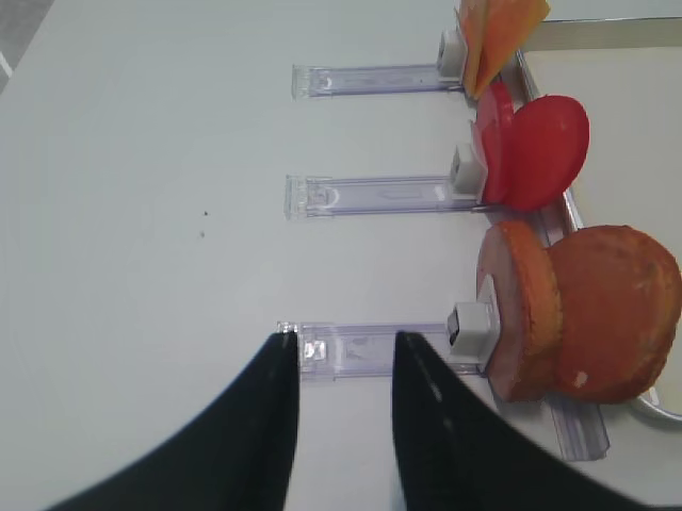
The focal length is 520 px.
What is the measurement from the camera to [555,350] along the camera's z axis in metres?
0.243

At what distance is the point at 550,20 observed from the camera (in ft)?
1.616

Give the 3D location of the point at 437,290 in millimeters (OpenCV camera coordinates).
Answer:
(65, 40, 357)

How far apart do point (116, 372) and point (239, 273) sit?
0.325 ft

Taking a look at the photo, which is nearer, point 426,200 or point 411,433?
point 411,433

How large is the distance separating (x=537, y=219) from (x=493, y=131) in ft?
0.255

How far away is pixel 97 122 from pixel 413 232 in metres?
0.300

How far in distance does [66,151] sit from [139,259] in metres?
0.141

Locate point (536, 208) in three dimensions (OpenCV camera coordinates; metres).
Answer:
(0.133, -0.016, 0.359)

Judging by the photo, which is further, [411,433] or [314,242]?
[314,242]

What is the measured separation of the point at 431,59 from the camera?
1.644 ft

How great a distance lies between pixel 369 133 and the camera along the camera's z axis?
1.467 feet

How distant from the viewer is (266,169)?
1.402ft

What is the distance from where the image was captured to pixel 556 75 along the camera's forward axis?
484 mm

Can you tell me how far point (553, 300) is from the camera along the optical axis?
242 mm

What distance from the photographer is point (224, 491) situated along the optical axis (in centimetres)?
6.1

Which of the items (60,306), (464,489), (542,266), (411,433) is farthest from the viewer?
(60,306)

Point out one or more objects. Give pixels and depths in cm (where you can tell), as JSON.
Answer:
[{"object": "table", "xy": [161, 213], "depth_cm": 40.5}, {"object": "clear holder", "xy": [362, 349]}, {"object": "tomato slices", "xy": [538, 150], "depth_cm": 35.2}]
